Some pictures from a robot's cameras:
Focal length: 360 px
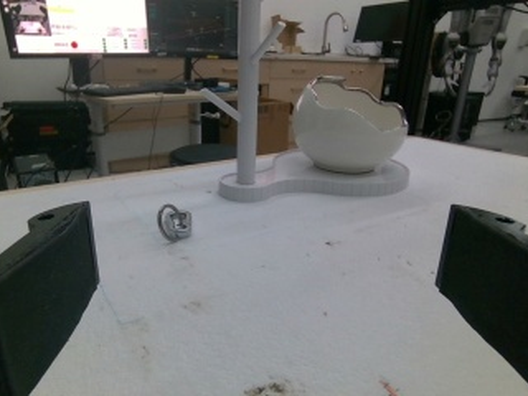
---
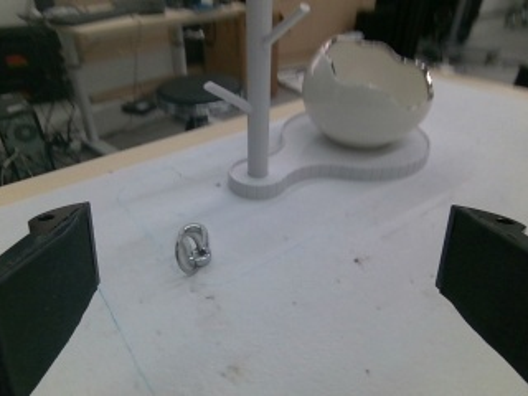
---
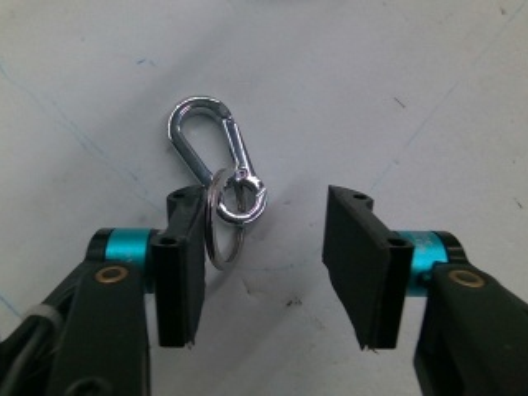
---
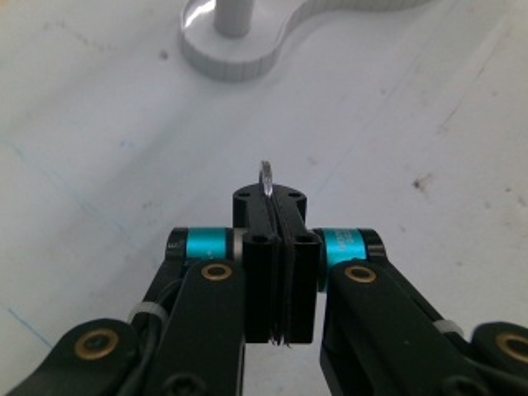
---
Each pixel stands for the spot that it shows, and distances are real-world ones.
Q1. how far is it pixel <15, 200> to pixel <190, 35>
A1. 12.1 centimeters

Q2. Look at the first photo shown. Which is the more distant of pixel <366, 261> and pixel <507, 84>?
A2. pixel <507, 84>

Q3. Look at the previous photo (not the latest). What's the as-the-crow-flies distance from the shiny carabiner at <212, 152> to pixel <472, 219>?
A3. 9.6 centimeters

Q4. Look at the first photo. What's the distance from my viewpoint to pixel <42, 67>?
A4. 260.2 centimeters

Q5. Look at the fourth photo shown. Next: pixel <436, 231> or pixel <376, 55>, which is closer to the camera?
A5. pixel <436, 231>

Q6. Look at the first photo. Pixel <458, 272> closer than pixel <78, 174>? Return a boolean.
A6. true

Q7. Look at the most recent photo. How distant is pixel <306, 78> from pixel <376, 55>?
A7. 5.0 centimeters

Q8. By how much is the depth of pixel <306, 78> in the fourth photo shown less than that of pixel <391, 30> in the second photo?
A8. 302.9 centimeters

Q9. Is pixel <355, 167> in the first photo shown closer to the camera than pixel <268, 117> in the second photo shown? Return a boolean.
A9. false

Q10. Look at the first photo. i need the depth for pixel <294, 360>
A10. 17.6 centimeters

